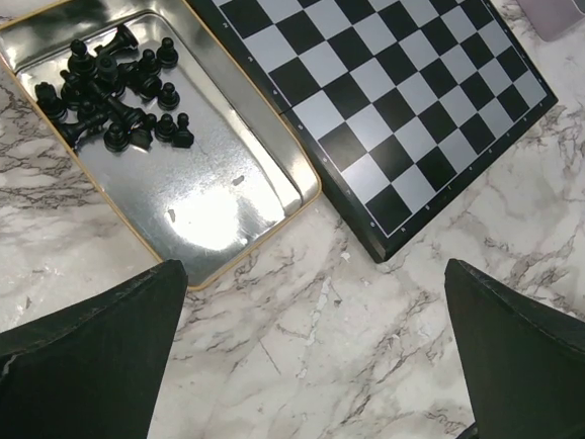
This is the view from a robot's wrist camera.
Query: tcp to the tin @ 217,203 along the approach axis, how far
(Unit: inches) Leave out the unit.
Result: 5.2
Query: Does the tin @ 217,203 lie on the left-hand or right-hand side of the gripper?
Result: left
